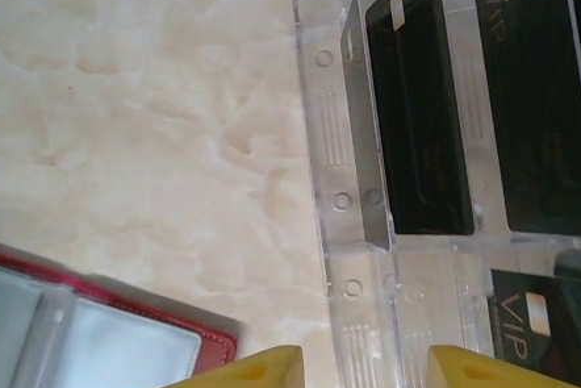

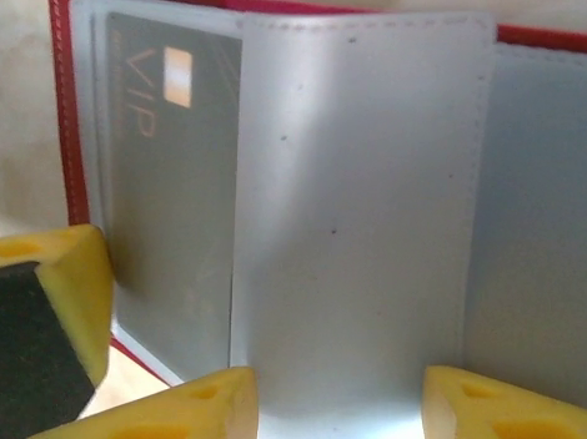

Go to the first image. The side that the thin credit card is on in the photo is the right.
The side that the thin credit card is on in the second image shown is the left.
